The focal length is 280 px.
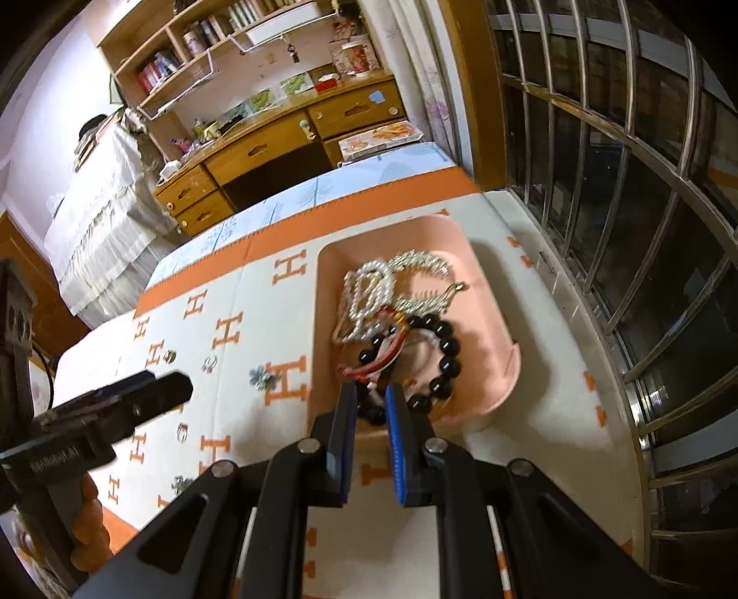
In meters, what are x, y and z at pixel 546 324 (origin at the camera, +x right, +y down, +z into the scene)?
(0.141, 0.006, 0.193)

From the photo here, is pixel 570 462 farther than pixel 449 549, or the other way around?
pixel 570 462

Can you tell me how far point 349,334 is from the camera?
22.6cm

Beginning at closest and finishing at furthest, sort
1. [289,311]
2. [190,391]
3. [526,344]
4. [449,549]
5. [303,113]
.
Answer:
[449,549]
[190,391]
[526,344]
[289,311]
[303,113]

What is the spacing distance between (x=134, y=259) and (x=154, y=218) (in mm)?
276

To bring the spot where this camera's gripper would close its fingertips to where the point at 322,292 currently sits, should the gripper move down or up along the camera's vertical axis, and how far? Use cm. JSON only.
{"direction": "up", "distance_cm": 5.7}

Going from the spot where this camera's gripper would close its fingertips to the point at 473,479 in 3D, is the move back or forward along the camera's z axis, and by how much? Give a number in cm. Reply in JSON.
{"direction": "back", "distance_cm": 6.9}

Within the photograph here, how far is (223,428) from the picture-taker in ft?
0.772

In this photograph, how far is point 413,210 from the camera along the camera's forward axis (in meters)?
0.318

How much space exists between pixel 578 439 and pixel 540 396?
4.5 centimetres

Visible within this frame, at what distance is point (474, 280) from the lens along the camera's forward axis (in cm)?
21.0

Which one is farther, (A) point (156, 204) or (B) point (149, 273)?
(B) point (149, 273)

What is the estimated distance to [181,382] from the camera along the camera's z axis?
0.127 meters

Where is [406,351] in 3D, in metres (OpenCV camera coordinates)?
(0.029, 0.027, 0.218)

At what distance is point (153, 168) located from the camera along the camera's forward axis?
1005 millimetres

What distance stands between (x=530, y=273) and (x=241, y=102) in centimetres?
168.1

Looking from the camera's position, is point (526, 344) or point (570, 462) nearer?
point (570, 462)

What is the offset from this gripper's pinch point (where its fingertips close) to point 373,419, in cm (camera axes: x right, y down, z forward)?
(0.2, 3.0, 4.3)

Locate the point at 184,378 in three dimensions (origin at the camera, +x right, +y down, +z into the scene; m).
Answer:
(-0.102, 0.034, 0.129)

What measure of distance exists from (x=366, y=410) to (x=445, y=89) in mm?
1038

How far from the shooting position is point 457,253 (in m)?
0.243

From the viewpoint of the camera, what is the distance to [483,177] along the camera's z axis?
0.806m

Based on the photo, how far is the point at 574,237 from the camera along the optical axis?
0.532 metres

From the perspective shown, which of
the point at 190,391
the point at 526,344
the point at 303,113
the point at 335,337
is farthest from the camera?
the point at 303,113

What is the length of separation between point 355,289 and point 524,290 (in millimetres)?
153

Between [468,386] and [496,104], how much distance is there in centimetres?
82.4

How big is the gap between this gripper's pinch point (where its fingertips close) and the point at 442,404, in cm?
5.7
